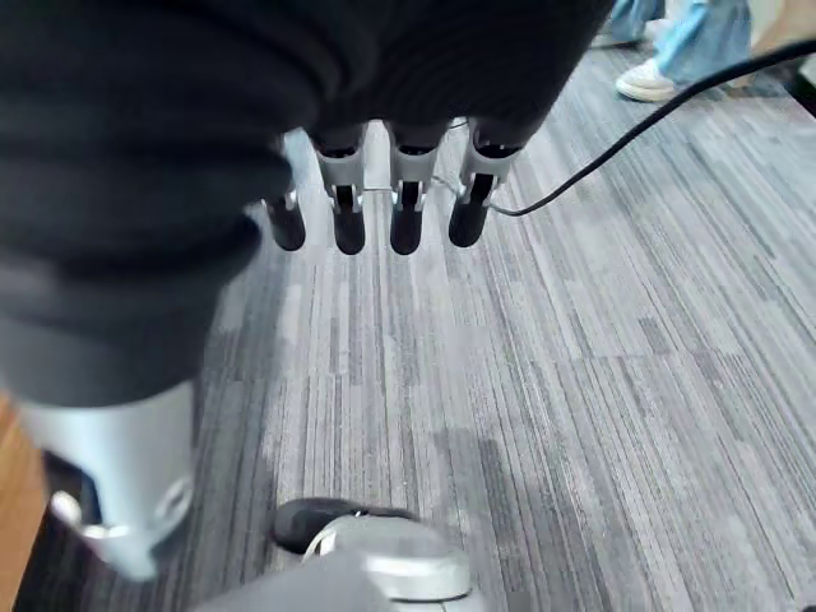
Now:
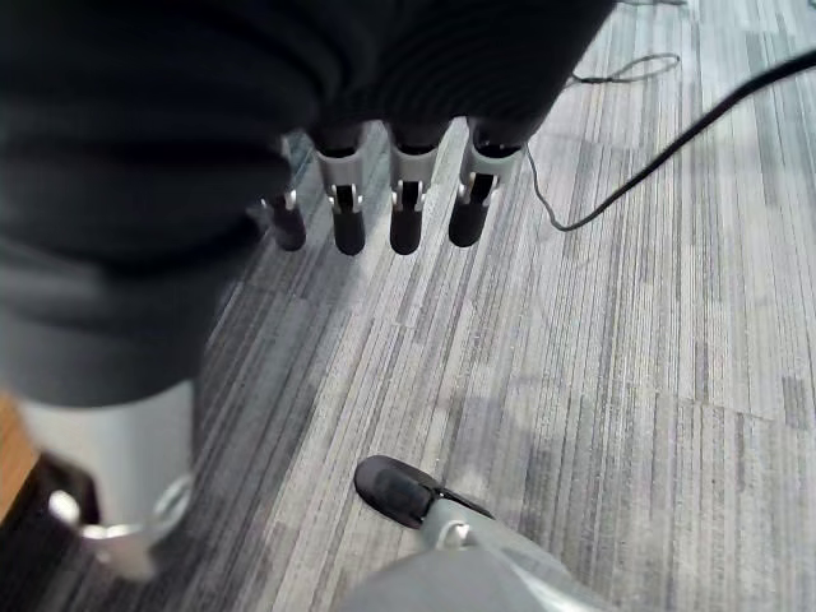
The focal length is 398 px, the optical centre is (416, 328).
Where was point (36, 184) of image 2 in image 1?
[230, 183]
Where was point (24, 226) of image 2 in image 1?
[212, 210]
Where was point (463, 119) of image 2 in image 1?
on the gripper
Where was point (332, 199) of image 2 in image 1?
on the gripper
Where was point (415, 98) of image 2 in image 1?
on the gripper
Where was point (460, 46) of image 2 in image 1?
on the gripper
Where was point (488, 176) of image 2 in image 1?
on the gripper
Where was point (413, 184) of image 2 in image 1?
on the gripper
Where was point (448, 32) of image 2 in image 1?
on the gripper
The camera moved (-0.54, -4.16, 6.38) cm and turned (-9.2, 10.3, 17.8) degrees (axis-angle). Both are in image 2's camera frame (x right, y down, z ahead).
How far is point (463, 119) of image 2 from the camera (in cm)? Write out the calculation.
Match in image 1: it moves with the camera, so can't triangulate
Estimated depth ≈ 7.9 cm
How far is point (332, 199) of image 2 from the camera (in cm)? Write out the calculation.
Match in image 1: it moves with the camera, so can't triangulate
Estimated depth ≈ 14.6 cm
